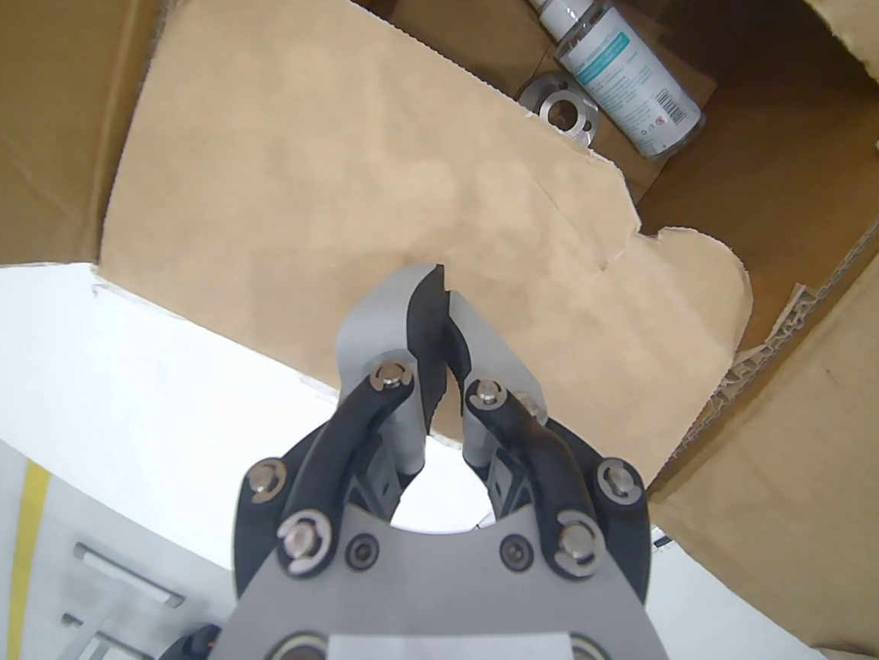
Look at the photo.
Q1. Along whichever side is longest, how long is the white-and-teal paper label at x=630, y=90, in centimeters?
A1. End to end, the white-and-teal paper label at x=630, y=90 spans about 8.3 centimeters.

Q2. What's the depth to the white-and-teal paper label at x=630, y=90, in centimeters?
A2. The distance from the camera to the white-and-teal paper label at x=630, y=90 is 20.1 centimeters.

